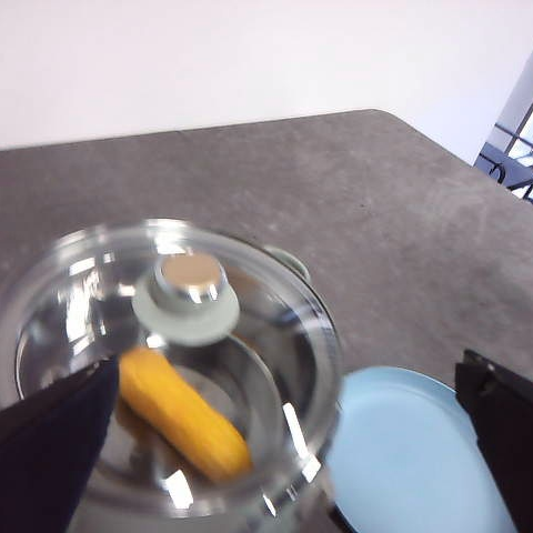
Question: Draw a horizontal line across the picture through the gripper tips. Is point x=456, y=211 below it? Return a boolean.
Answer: False

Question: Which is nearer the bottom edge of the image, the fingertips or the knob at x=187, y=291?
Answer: The fingertips

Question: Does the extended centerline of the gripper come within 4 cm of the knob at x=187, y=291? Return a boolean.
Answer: False

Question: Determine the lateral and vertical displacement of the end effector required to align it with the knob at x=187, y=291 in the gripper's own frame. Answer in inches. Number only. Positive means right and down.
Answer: -2.5, 2.1

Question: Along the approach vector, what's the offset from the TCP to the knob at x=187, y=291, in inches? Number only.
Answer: 6.9

